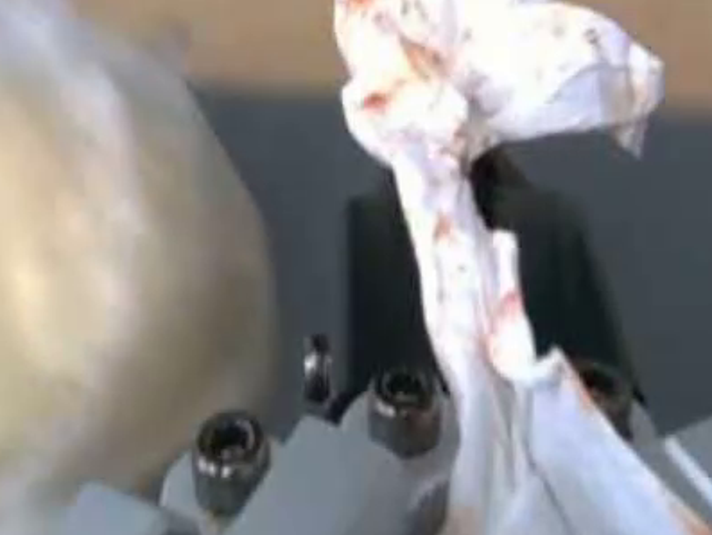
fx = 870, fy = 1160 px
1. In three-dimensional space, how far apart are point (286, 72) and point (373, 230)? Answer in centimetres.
17.2
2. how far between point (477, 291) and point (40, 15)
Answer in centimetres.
11.5
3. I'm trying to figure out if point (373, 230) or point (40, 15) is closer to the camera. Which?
point (373, 230)
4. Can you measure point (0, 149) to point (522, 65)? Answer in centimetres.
10.2
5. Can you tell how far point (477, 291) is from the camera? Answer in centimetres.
10.9
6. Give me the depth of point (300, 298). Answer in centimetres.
20.9
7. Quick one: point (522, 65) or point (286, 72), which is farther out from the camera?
point (286, 72)
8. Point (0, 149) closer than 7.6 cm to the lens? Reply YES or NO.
NO.
